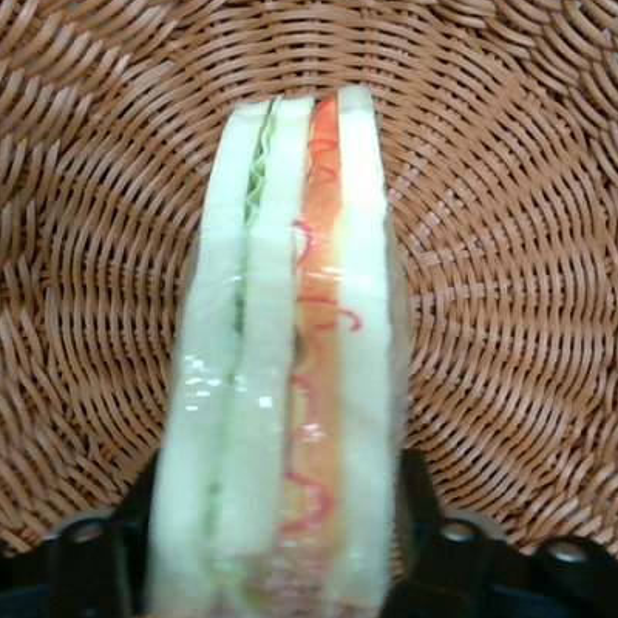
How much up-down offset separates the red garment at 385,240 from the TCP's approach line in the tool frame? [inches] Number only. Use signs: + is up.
Not in frame
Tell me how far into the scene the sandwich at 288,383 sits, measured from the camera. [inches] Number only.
4.9
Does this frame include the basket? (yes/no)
Yes
